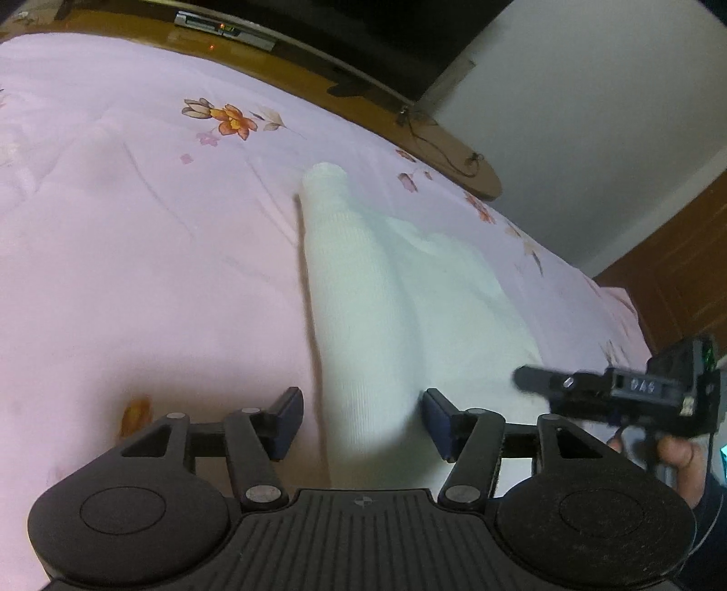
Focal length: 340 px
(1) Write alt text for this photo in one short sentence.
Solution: Black grippers reach toward a pale, bunched-up cloth on a pink floral sheet.
(2) how far is the pink floral bedsheet at (136,227) from the spot at (363,290) in real life
Solution: 12.8 centimetres.
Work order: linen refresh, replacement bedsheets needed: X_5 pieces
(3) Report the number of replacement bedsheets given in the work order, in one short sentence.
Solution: The work order calls for X_5 pieces.
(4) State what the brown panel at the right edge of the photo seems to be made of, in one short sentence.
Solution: It seems to be made of wood.
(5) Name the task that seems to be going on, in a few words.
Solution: Handling or folding cloth
